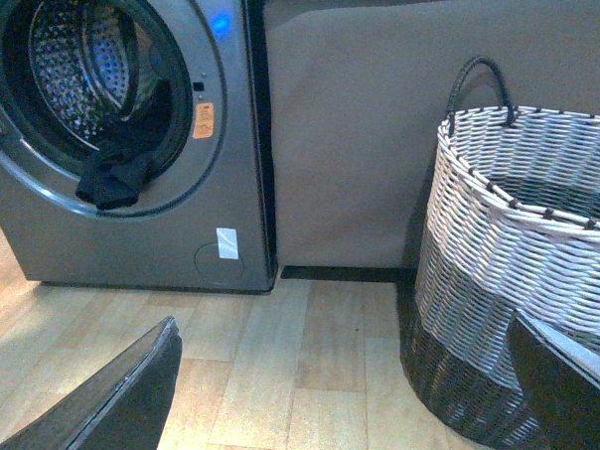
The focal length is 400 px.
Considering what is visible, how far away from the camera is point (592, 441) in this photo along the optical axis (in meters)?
0.074

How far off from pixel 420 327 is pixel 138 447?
618 mm

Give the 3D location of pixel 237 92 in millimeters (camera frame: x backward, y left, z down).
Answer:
(-693, 108, -230)

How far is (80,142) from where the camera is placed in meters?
0.881

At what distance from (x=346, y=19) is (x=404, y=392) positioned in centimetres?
64.3

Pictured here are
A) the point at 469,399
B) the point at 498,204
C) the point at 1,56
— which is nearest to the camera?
the point at 498,204

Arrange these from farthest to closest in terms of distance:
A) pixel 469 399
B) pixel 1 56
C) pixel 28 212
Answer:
pixel 28 212 → pixel 1 56 → pixel 469 399

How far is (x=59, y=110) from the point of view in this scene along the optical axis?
85.8 centimetres

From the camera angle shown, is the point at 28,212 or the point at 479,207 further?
the point at 28,212

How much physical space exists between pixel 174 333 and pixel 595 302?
1.625 feet

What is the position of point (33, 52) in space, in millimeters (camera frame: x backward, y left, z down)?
(-794, 532, -345)

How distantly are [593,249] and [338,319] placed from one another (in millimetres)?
544

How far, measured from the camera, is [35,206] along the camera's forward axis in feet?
2.877

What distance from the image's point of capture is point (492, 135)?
0.671 metres

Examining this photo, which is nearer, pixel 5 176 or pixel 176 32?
pixel 176 32

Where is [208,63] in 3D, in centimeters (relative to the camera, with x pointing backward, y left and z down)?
(-67.8, 15.6, -27.6)

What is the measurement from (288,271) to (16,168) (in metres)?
0.644

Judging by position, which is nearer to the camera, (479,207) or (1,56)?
(479,207)

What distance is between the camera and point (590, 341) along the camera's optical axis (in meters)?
0.459

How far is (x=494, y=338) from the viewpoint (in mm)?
506

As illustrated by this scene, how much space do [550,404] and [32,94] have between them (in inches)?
39.23

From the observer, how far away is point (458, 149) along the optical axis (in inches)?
26.03

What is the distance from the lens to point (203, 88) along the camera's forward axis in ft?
2.302
